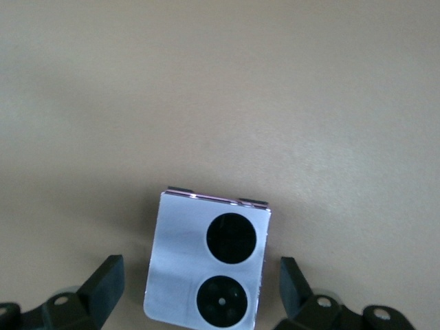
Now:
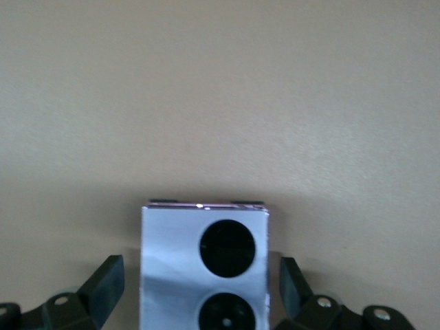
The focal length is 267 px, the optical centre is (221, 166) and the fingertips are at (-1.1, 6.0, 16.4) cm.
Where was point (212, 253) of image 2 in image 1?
[216, 243]
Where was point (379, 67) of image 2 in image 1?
[385, 100]
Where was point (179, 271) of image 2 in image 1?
[186, 252]
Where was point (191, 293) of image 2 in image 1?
[194, 273]
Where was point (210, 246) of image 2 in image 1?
[216, 238]
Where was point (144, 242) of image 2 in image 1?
[158, 223]
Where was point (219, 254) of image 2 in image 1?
[223, 244]
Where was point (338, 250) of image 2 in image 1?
[326, 254]
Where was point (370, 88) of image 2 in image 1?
[374, 117]
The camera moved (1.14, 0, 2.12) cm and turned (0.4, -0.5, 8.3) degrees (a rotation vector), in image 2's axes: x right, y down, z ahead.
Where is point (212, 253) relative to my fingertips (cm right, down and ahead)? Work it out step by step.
In image 1: (216, 243)
Lens distortion: small, but there's too little parallax to triangulate reliably
Estimated depth ≈ 14.5 cm
Right of the camera = (x - centre x) * depth / focal length = (212 - 221) * 14.5 / 267 = -0.5 cm
Down from the camera = (y - centre y) * depth / focal length = (253 - 166) * 14.5 / 267 = 4.7 cm
From the fingertips = (right, down, depth) - fingertips = (-0.5, 4.7, 14.5) - (-1.1, 6.0, 16.4) = (0.6, -1.3, -1.9) cm
Between the fingers? maybe
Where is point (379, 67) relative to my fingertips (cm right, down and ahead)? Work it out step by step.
In image 1: (385, 100)
Lens distortion: small
Corrected for the turn = (385, 100) rotated by (-0.4, 0.5, -8.3) degrees = (377, 78)
Parallax in y = 78 - 67 = 11 px
Pixels from centre = 78 - 166 = -88 px
Depth = (focal length * move down - pixels from centre * move ahead) / parallax = (267 * 0 - (-88) * 2.12) / 11 = (0 - (-186.56)) / 11 = 186.56 / 11 = 17.0 cm
Right of the camera ≈ 10.2 cm
Down from the camera ≈ -6.4 cm
From the fingertips = (right, down, depth) - fingertips = (10.2, -6.4, 17.0) - (-1.1, 6.0, 16.4) = (11.3, -12.4, 0.6) cm
Between the fingers? no
